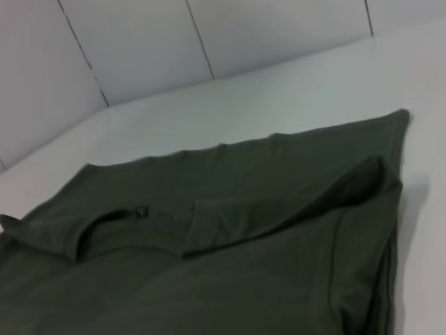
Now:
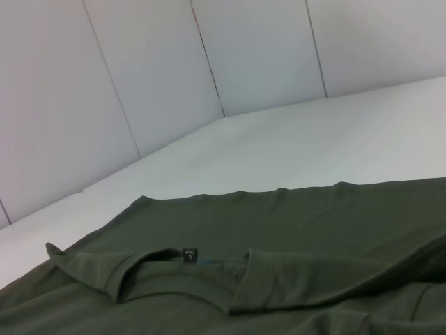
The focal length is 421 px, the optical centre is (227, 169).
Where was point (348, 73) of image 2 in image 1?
[232, 53]
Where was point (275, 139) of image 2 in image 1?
[157, 139]
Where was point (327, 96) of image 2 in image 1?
[214, 78]
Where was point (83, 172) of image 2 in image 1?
out of view
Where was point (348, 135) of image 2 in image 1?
[231, 132]
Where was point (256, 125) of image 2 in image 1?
[139, 119]
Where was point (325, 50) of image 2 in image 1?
[205, 29]
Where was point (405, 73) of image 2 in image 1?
[290, 51]
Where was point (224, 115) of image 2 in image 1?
[108, 105]
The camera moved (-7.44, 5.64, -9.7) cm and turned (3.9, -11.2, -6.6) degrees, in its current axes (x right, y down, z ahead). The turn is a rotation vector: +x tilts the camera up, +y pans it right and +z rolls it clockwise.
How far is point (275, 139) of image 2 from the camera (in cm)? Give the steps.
In image 1: (157, 139)
Lens distortion: small
With the camera's turn undone = (157, 139) rotated by (-3.9, 11.2, 6.6) degrees = (242, 165)
Disparity in x = 242 - 275 = -33 px
Pixels from centre = 242 - 227 = 15 px
Depth = (focal length · move right - pixels from centre · move ahead) / disparity = (421 · (-7.44) - 15 · (-9.7)) / (-33) = (-3132.24 - (-145.5)) / (-33) = -2986.74 / (-33) = 90.5 cm
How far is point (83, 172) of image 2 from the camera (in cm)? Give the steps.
In image 1: out of view, so can't triangulate
Depth ≈ 104.2 cm
